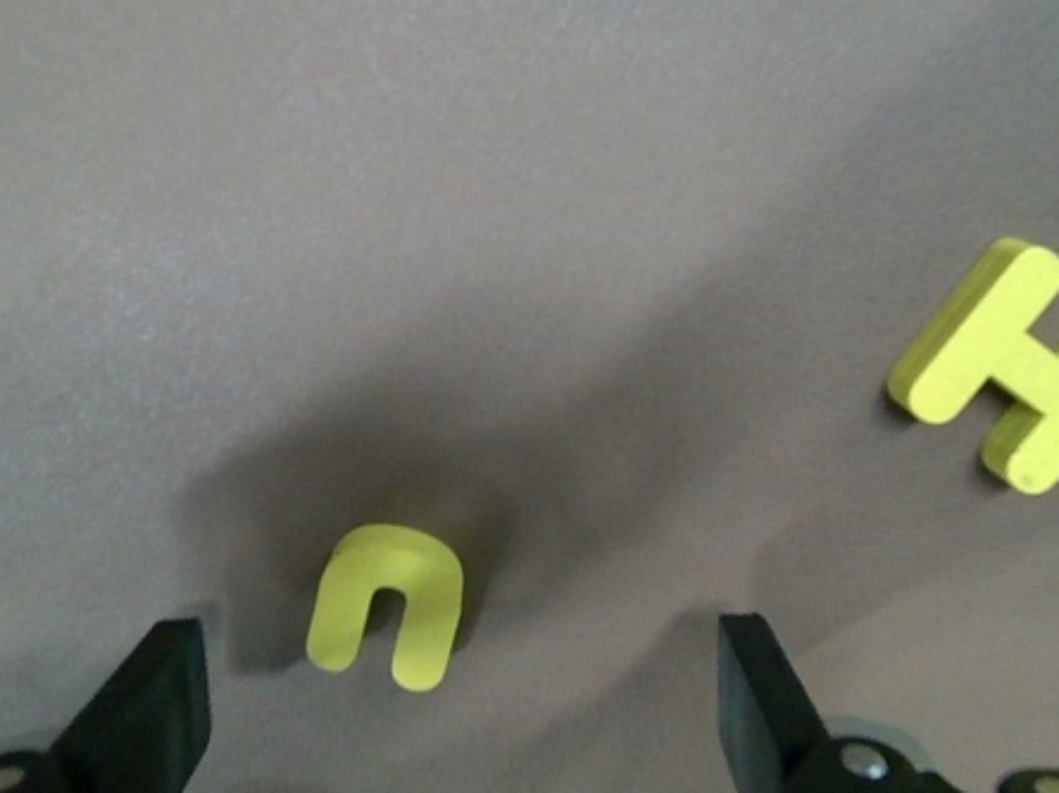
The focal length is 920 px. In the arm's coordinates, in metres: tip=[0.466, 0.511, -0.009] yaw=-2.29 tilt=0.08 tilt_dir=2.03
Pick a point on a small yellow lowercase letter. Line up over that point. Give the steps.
Small yellow lowercase letter: pixel (434, 615)
Going straight down, the gripper lands at: (463, 634)
Gap right in the picture: about -0.003 m
Gap up in the picture: about 0.011 m
Picture right, in the arm's axes = (cos(yaw), sin(yaw)) = (cos(-2.29), sin(-2.29)) = (-0.659, -0.752)
Picture up, in the arm's axes = (-sin(yaw), cos(yaw)) = (0.752, -0.659)
Move = gap right * picture right + gap up * picture up = -0.003 * (-0.659, -0.752) + 0.011 * (0.752, -0.659) = (0.010, -0.005) m
Goal = tip + move = (0.466, 0.511) + (0.010, -0.005) = (0.476, 0.506) m
Length of the move = sqrt(0.010^2 + (-0.005)^2) = 0.011 m
Lined up to begin with (within 0.02 m)? 0.011 < 0.02, so yes
